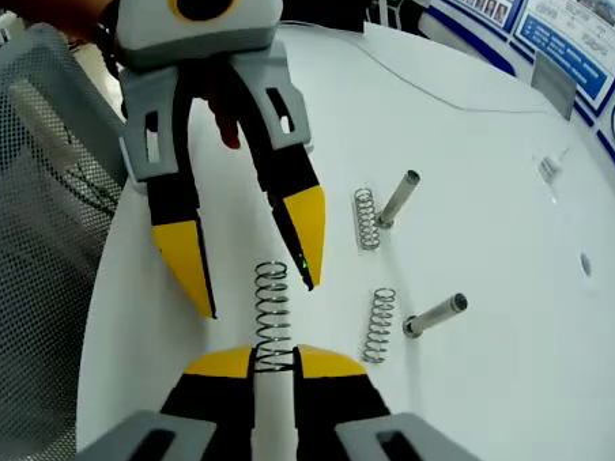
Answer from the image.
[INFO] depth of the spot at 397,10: 170.1 centimeters
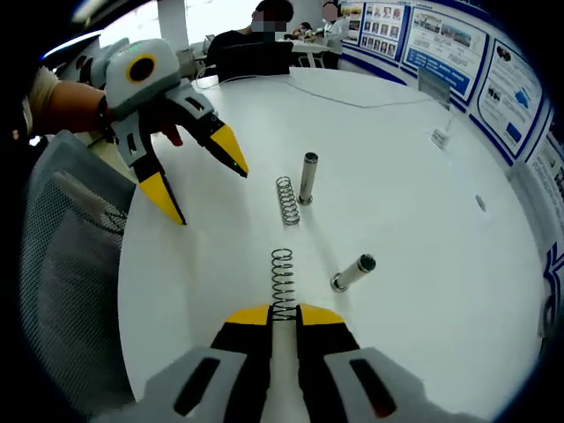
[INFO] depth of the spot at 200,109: 14.0 centimeters
